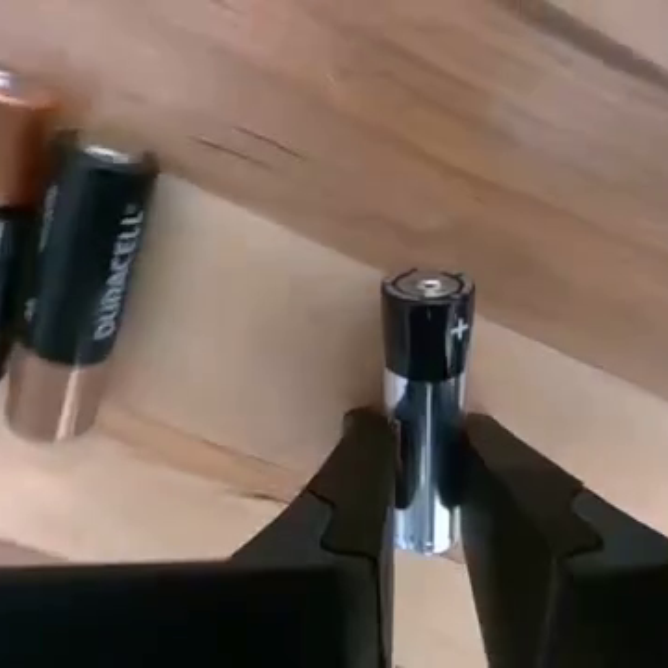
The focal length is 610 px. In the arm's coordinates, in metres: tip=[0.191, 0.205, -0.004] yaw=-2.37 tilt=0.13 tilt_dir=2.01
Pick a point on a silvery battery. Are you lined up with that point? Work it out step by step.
Silvery battery: pixel (425, 418)
Where the gripper would land: (435, 436)
Offset right in the picture: about -0.002 m
Offset up in the picture: about 0.011 m
Picture right, in the arm's axes = (cos(yaw), sin(yaw)) = (cos(-2.37), sin(-2.37)) = (-0.717, -0.697)
Picture up, in the arm's axes = (-sin(yaw), cos(yaw)) = (0.697, -0.717)
Move = offset right * picture right + offset up * picture up = -0.002 * (-0.717, -0.697) + 0.011 * (0.697, -0.717) = (0.009, -0.006) m
Goal = tip + move = (0.191, 0.205) + (0.009, -0.006) = (0.200, 0.199) m
Length of the move = sqrt(0.009^2 + (-0.006)^2) = 0.011 m
Lined up (within 0.02 m)? 0.011 < 0.02, so yes
